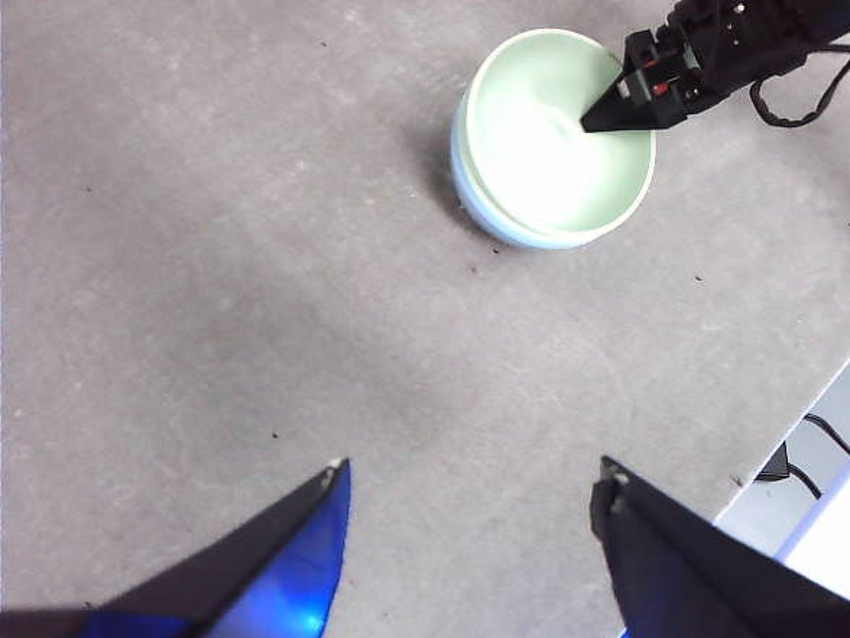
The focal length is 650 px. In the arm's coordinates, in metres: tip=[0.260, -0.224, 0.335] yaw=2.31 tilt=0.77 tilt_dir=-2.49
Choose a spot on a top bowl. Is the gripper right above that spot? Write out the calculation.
Top bowl: at (564, 181)
Going straight down, the gripper lands at: (432, 586)
Error right in the image ≈ 0.090 m
Error up in the image ≈ 0.283 m
Image right, in the arm's axes = (cos(yaw), sin(yaw)) = (cos(2.31), sin(2.31)) = (-0.674, 0.739)
Image up, in the arm's axes = (-sin(yaw), cos(yaw)) = (-0.739, -0.674)
Move = error right · image right + error up · image up = 0.090 · (-0.674, 0.739) + 0.283 · (-0.739, -0.674) = (-0.270, -0.124) m
New position = tip + move = (0.260, -0.224) + (-0.270, -0.124) = (-0.010, -0.348) m
Length of the move = √((-0.270)² + (-0.124)²) = 0.297 m
Lined up (within 0.02 m)? 0.297 ≥ 0.02, so no
